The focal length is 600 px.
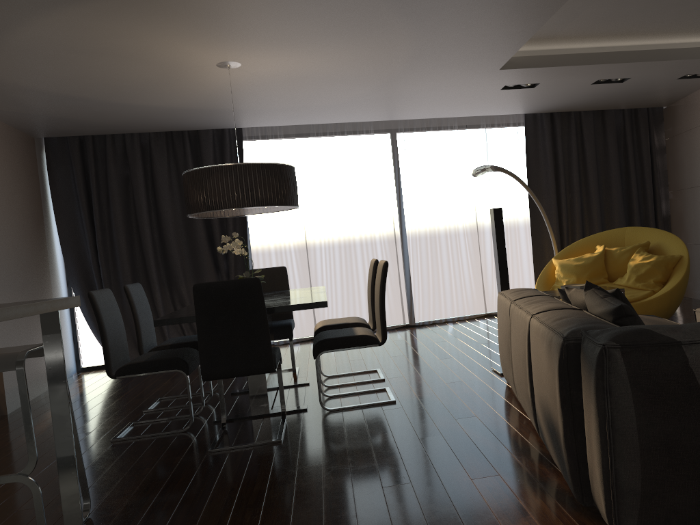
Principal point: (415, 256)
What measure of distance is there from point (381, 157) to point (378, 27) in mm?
3505

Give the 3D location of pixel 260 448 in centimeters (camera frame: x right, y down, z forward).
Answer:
(-88, 108, 339)

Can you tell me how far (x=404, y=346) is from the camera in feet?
20.4

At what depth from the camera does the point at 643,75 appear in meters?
6.01

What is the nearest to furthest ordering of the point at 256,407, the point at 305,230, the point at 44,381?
the point at 256,407
the point at 44,381
the point at 305,230

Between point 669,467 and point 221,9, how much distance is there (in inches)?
126

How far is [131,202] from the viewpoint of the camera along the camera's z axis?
21.7 feet

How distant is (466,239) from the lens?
7.74m

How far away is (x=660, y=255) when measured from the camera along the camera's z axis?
5.96 meters

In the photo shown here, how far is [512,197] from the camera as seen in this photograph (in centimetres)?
788

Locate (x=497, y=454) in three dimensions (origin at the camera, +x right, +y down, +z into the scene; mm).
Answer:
(397, 970, 2950)

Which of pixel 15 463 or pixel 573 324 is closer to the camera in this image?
pixel 573 324

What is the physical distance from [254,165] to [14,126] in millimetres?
3083

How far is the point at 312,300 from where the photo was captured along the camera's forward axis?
3.91 meters

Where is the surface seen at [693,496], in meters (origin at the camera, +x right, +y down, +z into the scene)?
(0.90, 0.78, 1.95)

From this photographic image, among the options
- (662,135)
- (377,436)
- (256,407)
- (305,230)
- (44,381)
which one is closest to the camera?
(377,436)

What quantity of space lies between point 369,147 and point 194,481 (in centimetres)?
505

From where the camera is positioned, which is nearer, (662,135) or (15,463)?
(15,463)

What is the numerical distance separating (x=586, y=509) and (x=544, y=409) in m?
0.45

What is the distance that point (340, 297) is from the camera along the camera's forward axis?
7.31 metres

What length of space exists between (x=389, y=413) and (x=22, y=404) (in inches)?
82.1

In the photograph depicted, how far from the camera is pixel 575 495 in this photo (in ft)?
7.59
